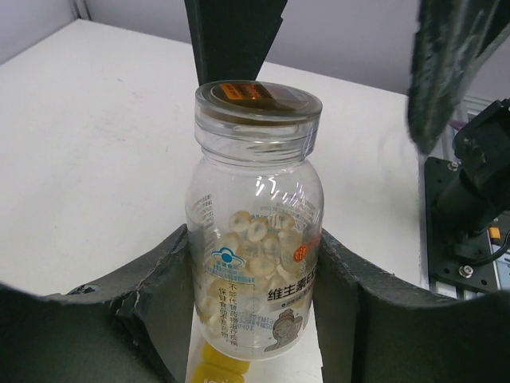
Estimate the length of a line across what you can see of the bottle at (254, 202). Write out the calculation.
Physical size ≈ 10.3 cm
Edge pixels: (254, 81), (254, 360)
Size in the image = 360 - 81 = 279 px
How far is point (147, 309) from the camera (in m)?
0.077
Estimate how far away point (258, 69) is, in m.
0.131
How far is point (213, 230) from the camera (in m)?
0.098
